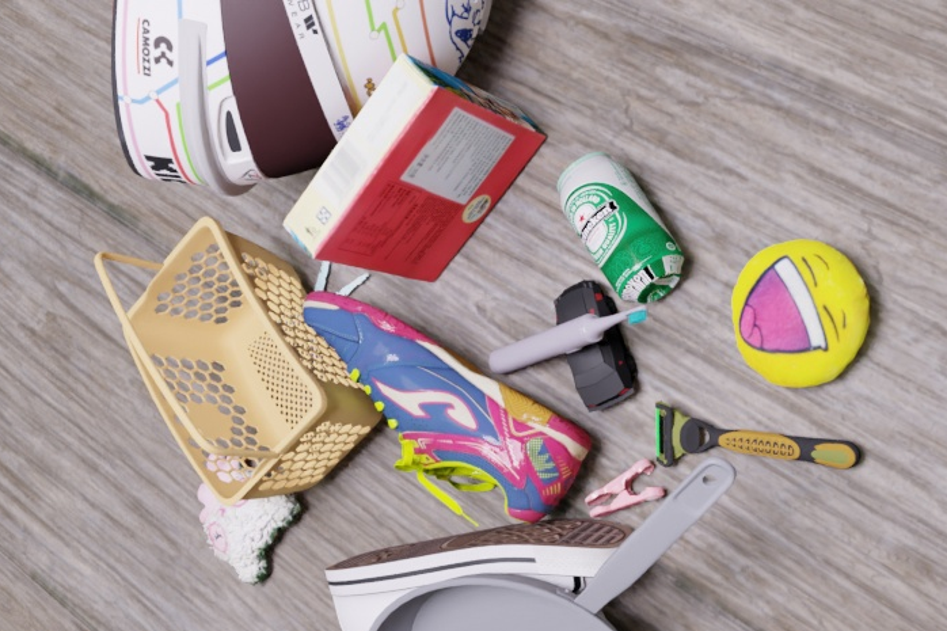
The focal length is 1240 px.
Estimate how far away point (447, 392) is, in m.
0.834
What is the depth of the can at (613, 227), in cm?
84.4
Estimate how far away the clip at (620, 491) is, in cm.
86.2
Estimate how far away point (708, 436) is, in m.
0.808
